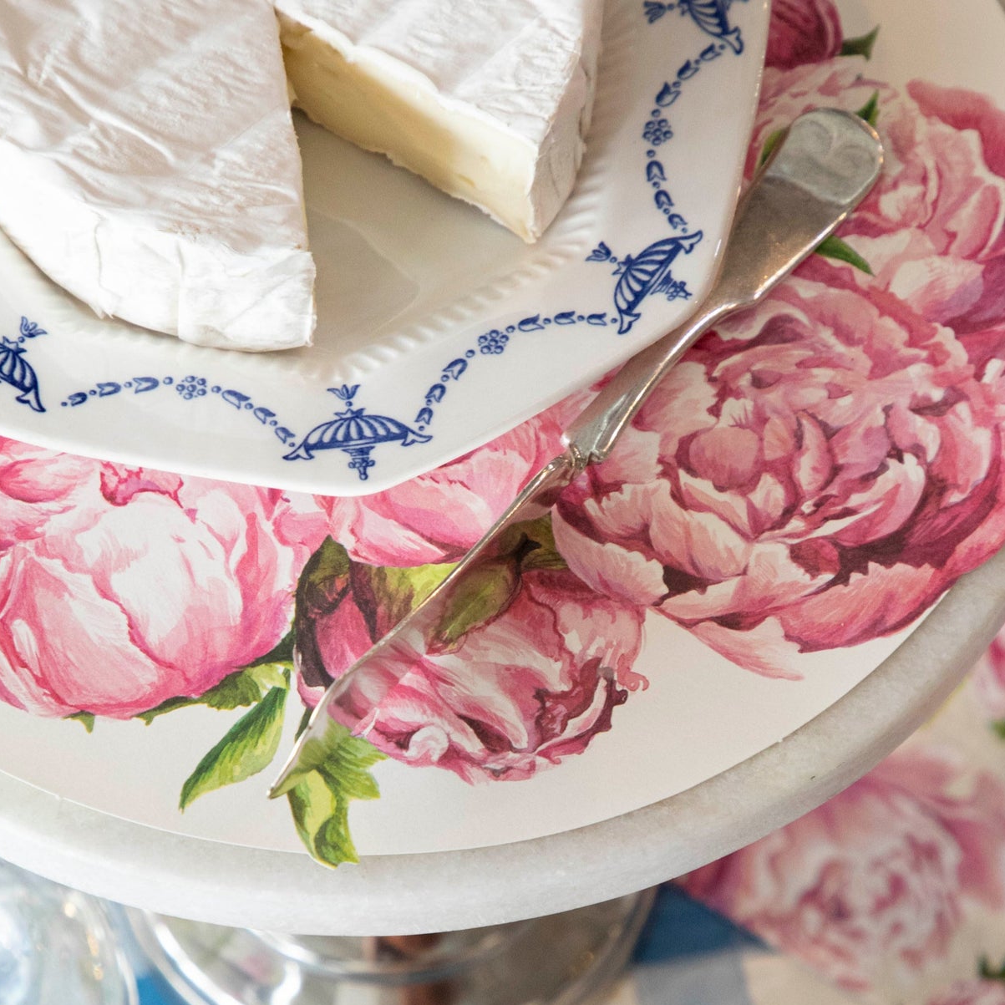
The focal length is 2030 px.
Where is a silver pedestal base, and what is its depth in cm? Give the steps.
Location: (395, 985)
Opposite edges: (177, 992), (621, 970)
Apparent size = √((621 - 177)² + (992 - 970)²) = 445 px
Physical size ≈ 11.1 cm
Distance = focal length × physical size / apparent size = 2030 × 11.1 / 445 = 50.6 cm
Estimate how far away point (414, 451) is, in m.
0.35
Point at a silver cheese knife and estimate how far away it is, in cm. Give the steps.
Location: (741, 280)
Opposite edges: (275, 796), (866, 124)
Apparent size = √((866 - 275)² + (796 - 124)²) = 895 px
Physical size ≈ 16.8 cm
Distance = focal length × physical size / apparent size = 2030 × 16.8 / 895 = 38.1 cm
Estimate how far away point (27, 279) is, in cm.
37.0
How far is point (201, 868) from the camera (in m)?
0.34
